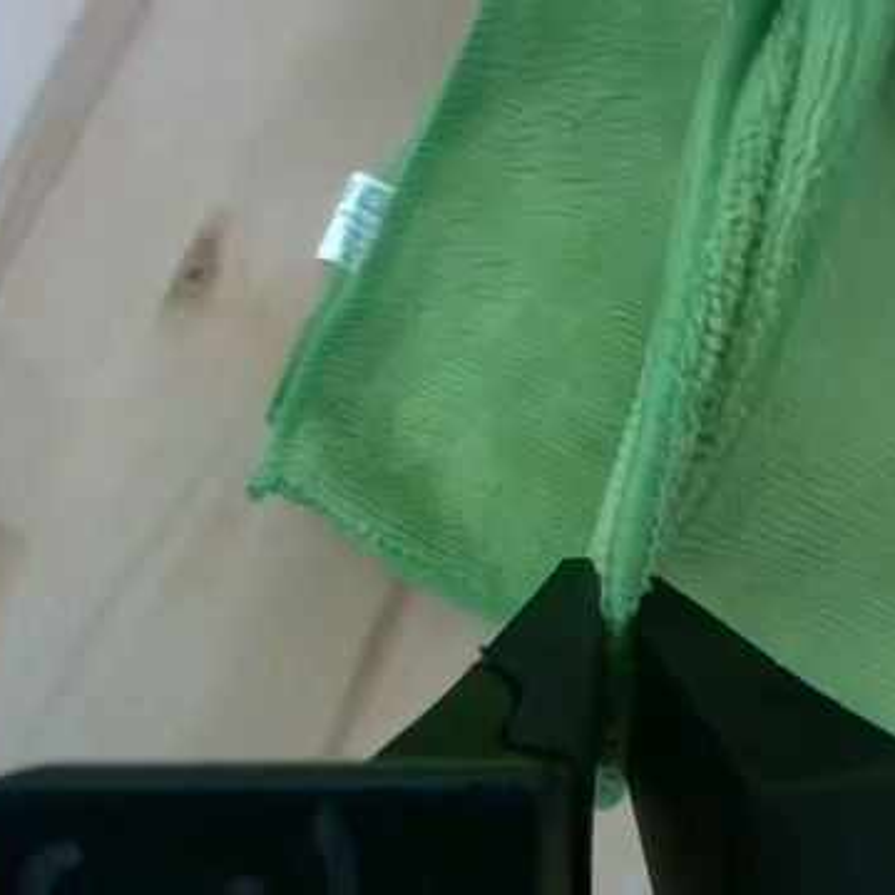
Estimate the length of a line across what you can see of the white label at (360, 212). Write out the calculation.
Actual size ≈ 2.0 cm
Endpoints: (336, 264), (375, 180)
Size in pixels = √((375 − 336)² + (264 − 180)²) = 93 px
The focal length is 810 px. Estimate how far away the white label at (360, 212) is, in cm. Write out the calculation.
Depth = focal length × actual size ÷ size in pixels = 810 × 2.0 ÷ 93 = 17.4 cm
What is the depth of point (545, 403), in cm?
16.4
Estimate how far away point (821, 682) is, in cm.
16.8
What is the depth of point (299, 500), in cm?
17.0
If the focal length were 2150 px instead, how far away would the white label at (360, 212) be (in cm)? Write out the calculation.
Depth = focal length × actual size ÷ size in pixels = 2150 × 2.0 ÷ 93 = 46.2 cm
